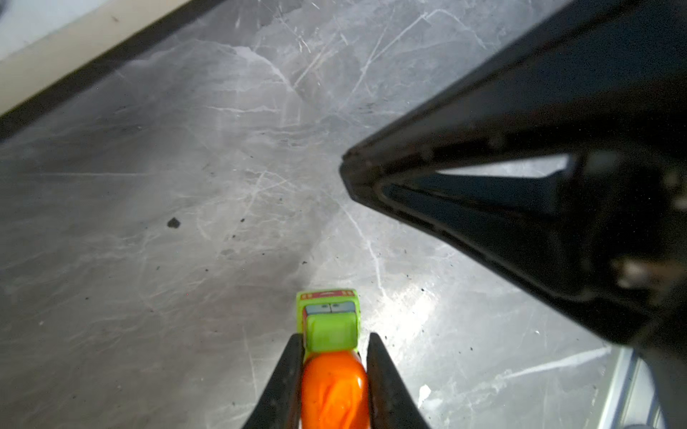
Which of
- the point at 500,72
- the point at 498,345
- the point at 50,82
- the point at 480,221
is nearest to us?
the point at 500,72

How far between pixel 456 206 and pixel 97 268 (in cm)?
18.8

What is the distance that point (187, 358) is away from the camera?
13.9 cm

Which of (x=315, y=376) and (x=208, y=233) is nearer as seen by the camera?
(x=315, y=376)

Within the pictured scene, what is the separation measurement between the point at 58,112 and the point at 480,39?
1.134 ft

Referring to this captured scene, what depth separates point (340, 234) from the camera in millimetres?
172

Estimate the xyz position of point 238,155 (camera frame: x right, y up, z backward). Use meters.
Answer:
(-0.067, 0.036, -0.168)

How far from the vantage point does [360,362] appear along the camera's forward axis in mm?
88

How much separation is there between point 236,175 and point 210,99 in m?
0.06

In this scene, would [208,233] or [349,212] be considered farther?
[349,212]

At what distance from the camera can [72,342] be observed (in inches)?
5.11

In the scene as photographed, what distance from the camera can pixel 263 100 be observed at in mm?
180

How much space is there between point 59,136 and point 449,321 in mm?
281

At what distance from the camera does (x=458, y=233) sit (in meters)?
0.07

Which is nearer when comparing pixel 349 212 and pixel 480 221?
pixel 480 221

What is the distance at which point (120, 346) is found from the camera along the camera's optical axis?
0.438ft

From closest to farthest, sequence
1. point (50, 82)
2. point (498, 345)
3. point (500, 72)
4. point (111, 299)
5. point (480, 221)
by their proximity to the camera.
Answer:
point (500, 72)
point (480, 221)
point (50, 82)
point (111, 299)
point (498, 345)

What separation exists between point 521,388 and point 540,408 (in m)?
0.02

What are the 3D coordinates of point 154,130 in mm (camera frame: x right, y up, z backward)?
(-120, 50, -160)

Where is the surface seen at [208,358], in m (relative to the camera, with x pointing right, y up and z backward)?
(-0.074, -0.082, -0.141)

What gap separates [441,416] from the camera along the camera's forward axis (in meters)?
0.16

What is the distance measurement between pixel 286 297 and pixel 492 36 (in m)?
0.30

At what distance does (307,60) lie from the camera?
194 mm
